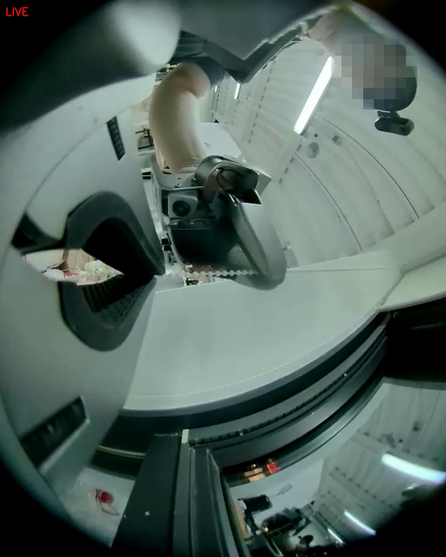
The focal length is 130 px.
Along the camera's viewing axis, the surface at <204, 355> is 0.235 metres out.
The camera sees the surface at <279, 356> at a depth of 0.252 metres.
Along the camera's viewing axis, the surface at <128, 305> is 0.071 metres out.
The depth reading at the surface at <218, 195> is 0.134 metres.
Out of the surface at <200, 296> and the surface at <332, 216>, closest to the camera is the surface at <200, 296>.
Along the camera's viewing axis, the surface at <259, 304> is 0.283 metres out.
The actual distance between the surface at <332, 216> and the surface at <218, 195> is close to 1.826 metres.
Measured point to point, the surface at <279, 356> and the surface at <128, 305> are 0.304 metres apart.
